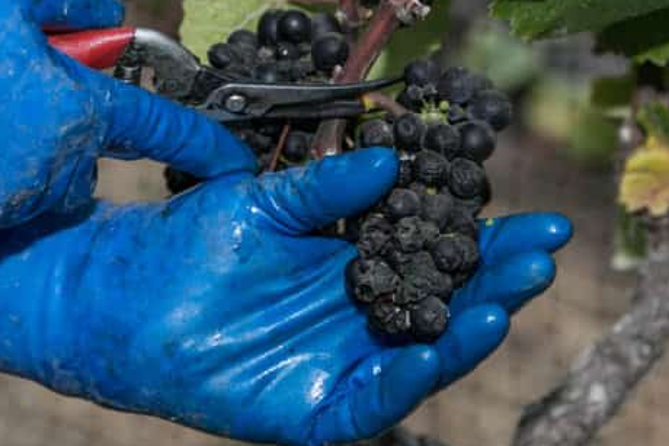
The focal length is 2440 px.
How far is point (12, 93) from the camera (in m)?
0.868
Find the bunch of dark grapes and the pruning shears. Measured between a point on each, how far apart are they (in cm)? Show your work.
Bunch of dark grapes: pixel (428, 202), depth: about 88.2 cm
Pruning shears: pixel (207, 82), depth: about 94.3 cm
Gap across the image: about 9.2 cm
Depth gap = 94.3 - 88.2 = 6.1 cm
Distance = sqrt(gap across the image^2 + depth gap^2) = sqrt(9.2^2 + 6.1^2) = 11.0 cm
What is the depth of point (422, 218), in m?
0.880
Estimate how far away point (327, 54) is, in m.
0.932
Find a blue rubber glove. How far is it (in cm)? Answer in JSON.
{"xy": [195, 307], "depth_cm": 91.9}
